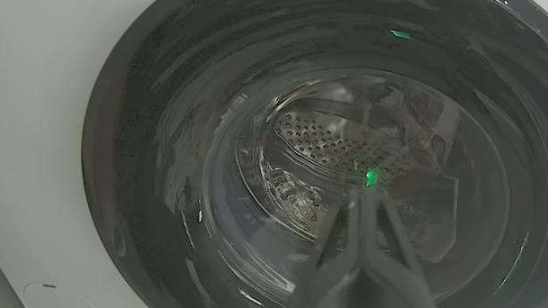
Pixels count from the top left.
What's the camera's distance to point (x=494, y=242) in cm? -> 41.7 cm
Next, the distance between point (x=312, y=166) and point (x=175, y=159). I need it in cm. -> 14.5 cm
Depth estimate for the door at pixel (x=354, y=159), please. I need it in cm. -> 48.1 cm
